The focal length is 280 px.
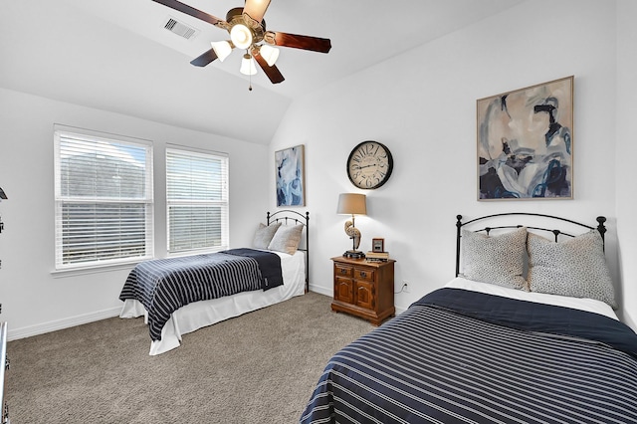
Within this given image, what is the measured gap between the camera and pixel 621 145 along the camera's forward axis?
1.94 metres

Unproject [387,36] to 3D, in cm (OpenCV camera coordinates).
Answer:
(73, -184, 298)

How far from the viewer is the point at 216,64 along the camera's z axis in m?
3.60

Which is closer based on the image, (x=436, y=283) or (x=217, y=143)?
(x=436, y=283)

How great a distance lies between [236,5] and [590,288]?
355cm

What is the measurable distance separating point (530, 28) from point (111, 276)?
512 centimetres

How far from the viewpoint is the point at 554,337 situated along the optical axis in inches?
55.2

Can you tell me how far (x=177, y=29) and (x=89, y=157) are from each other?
73.2 inches

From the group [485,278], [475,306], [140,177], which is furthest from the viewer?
[140,177]

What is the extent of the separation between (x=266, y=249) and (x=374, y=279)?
1931 mm

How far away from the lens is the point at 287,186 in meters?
4.78

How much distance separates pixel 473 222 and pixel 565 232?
693 millimetres

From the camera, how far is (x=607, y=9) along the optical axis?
2.15 meters

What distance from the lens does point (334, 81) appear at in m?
3.99

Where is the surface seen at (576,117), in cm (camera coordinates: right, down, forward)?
(206, -75, 227)

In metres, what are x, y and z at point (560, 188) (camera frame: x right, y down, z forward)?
(1.99, -0.19, 2.33)

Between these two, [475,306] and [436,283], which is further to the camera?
[436,283]

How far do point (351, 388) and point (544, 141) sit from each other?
252 cm

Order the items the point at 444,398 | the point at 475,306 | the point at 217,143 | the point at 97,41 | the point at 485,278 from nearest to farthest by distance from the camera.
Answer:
the point at 444,398 < the point at 475,306 < the point at 485,278 < the point at 97,41 < the point at 217,143

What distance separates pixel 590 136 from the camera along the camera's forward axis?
2.22 m

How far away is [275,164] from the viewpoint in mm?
5055

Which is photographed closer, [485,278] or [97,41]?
[485,278]

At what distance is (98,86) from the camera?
10.4 ft
